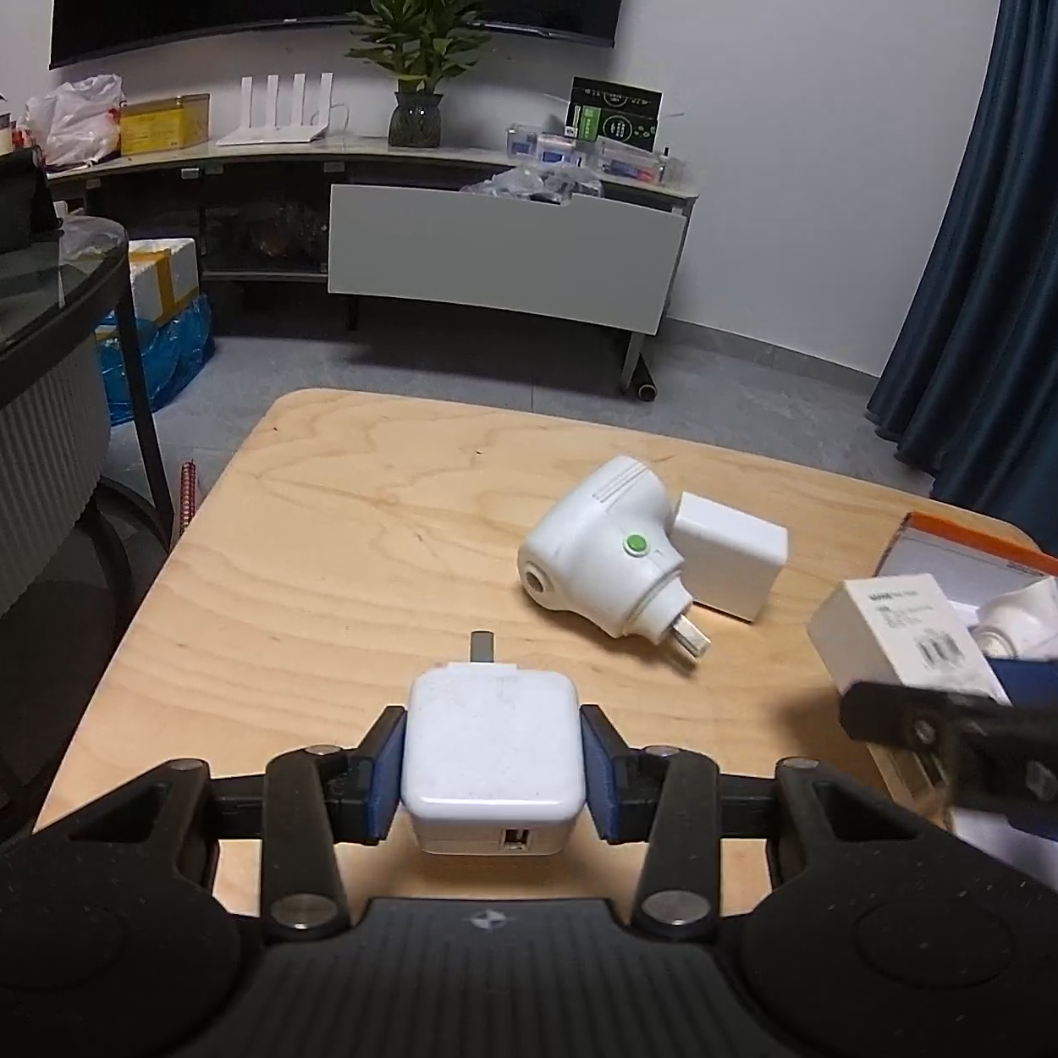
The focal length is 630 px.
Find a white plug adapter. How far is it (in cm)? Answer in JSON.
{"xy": [493, 769], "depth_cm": 13.0}
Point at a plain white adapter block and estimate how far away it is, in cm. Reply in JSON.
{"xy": [733, 552], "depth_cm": 24.6}
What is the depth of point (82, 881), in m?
0.055
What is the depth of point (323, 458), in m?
0.316
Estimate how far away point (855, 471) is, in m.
1.232
